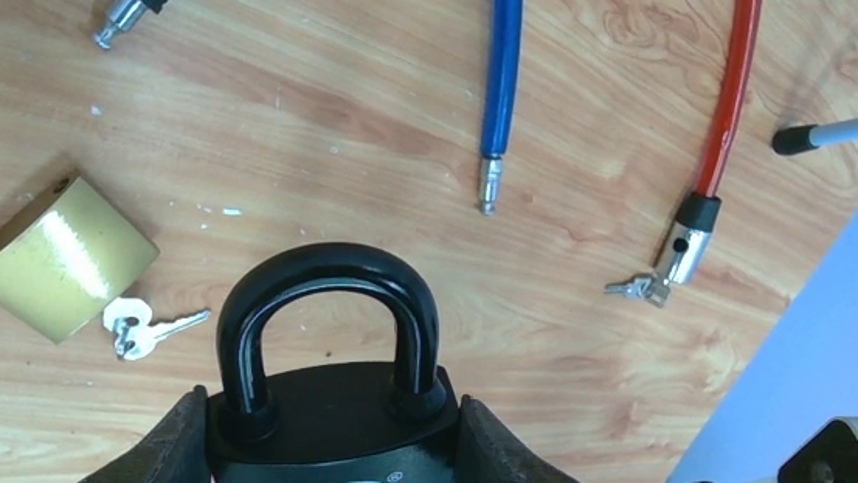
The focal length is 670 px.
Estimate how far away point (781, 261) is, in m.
0.575
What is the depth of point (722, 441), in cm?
71.4
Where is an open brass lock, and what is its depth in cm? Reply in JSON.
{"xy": [58, 258], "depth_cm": 24.8}
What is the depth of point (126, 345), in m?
0.295
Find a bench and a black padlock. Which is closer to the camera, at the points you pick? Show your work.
Bench: pixel (326, 109), depth ~ 28.8 cm
Black padlock: pixel (334, 474), depth ~ 12.7 cm
Compare the depths: 12.7 < 28.8
Answer: black padlock
